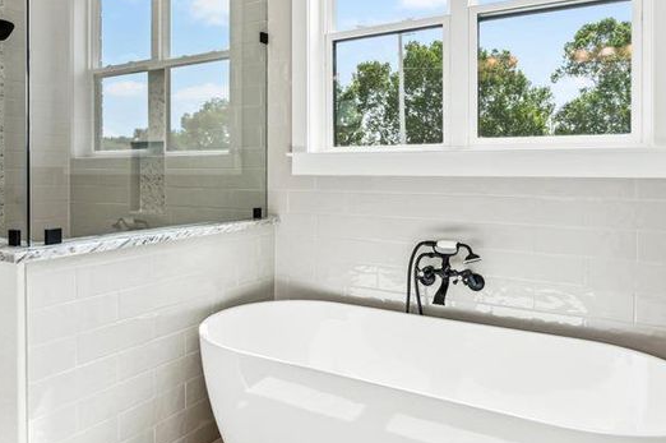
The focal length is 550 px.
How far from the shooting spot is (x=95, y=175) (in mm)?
1995

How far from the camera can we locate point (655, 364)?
1800 mm

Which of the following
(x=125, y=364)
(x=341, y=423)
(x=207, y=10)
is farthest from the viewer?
(x=207, y=10)

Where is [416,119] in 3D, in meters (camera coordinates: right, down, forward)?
(0.36, -0.45, 2.43)

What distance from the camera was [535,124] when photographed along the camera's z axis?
7.14 feet

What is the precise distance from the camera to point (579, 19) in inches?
81.7

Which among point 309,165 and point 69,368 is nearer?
point 69,368

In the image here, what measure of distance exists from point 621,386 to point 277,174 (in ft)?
5.37

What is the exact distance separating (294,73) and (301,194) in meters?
0.58

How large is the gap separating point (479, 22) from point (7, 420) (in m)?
2.20

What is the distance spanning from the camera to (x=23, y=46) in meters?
1.76

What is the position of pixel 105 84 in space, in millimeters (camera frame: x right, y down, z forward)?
(-866, -519, 2013)

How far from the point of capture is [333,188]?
255cm

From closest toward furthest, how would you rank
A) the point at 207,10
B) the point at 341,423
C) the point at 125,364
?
the point at 341,423
the point at 125,364
the point at 207,10

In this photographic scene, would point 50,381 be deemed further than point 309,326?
No

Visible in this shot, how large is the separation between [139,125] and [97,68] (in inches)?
10.9

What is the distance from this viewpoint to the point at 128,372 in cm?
198

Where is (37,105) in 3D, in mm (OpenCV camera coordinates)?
(-979, -385, 1752)

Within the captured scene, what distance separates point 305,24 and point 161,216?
3.65 feet

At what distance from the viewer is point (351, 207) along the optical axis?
2.51 meters

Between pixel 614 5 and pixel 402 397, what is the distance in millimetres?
1582

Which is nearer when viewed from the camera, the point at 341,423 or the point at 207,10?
the point at 341,423

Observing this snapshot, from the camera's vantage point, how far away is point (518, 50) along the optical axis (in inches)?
86.3
